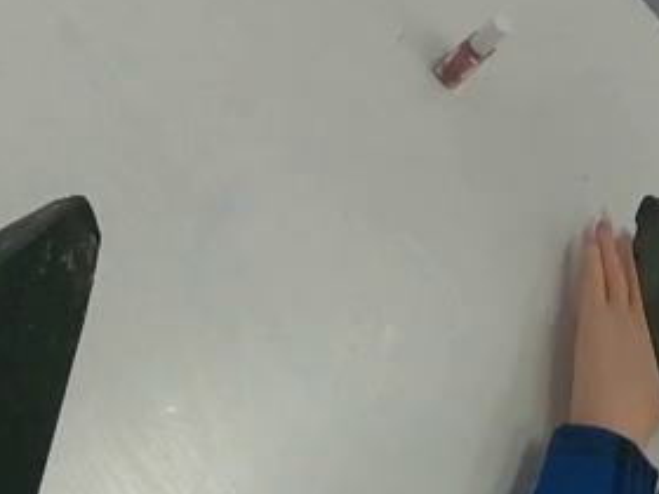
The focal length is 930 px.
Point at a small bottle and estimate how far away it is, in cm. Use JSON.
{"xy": [478, 45], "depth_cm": 65.4}
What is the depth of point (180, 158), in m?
0.542
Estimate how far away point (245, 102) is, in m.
0.583
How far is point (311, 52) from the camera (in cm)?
62.9
